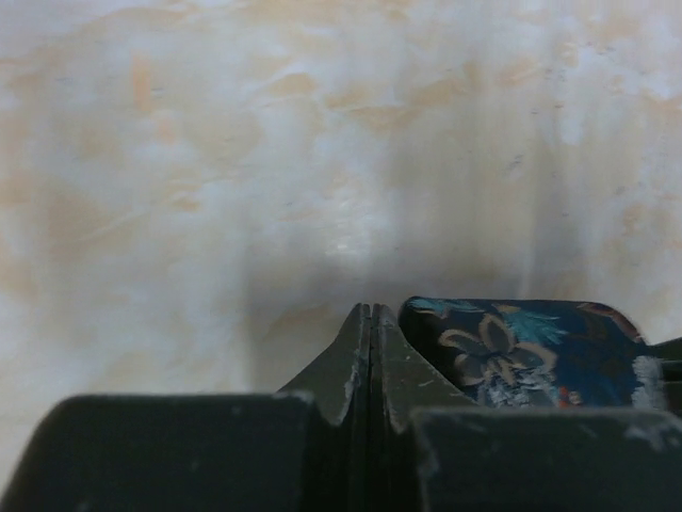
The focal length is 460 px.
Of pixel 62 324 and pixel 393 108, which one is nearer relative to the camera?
pixel 62 324

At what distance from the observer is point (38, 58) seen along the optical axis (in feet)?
0.368

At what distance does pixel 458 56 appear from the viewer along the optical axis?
0.499 feet

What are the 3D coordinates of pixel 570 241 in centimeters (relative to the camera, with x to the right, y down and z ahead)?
(9.5, -0.6, 18.3)

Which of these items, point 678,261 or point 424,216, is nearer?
point 424,216

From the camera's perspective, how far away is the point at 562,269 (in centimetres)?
18.3

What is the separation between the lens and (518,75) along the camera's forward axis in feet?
0.532

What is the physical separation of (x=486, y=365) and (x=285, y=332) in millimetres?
64

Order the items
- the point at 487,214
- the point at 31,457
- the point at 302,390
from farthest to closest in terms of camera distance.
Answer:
the point at 487,214, the point at 302,390, the point at 31,457

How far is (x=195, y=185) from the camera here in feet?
0.421

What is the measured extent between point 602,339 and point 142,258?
4.98 inches

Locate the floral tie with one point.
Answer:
(519, 347)

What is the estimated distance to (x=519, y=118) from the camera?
16.5 centimetres

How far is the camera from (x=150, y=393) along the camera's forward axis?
13.2 centimetres

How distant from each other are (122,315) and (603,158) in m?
0.186

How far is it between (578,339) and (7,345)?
0.476 ft

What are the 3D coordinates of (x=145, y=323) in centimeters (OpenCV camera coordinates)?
(-5.3, 1.9, 12.9)

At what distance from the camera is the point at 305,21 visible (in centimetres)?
13.3
